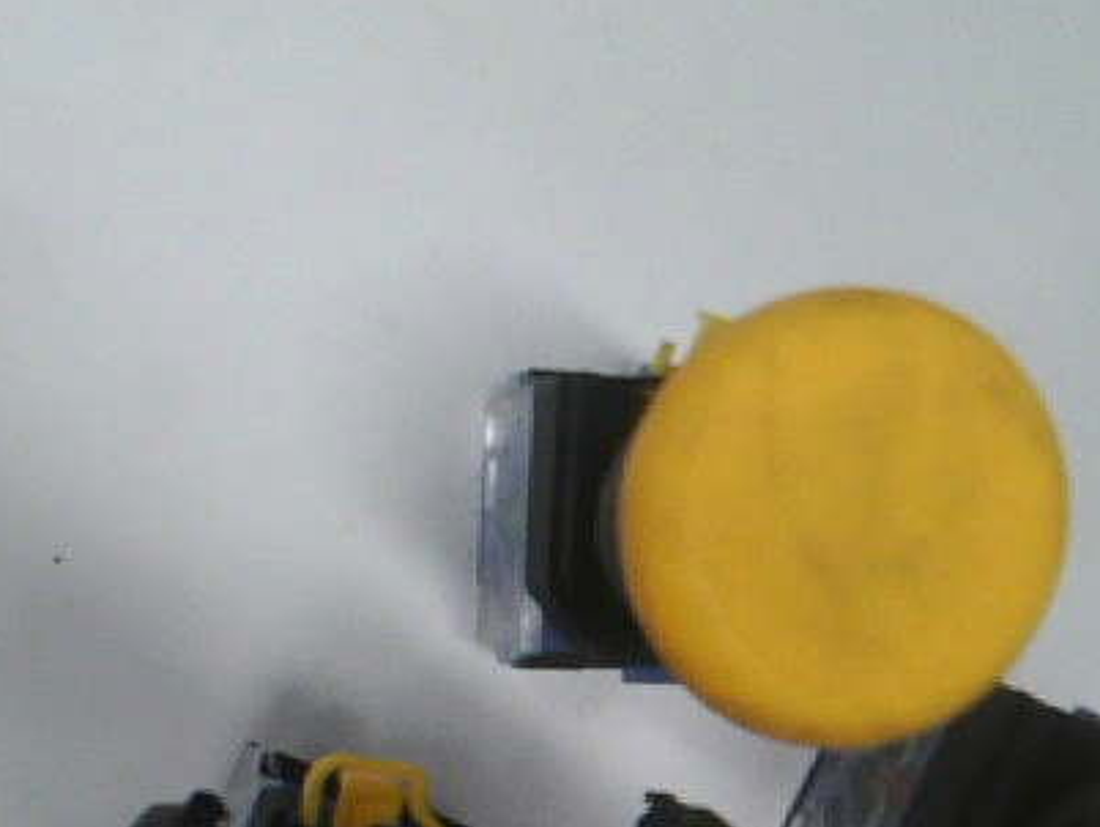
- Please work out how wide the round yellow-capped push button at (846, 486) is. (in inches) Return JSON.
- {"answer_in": 1.5}
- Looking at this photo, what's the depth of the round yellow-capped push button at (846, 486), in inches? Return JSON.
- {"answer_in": 4.2}
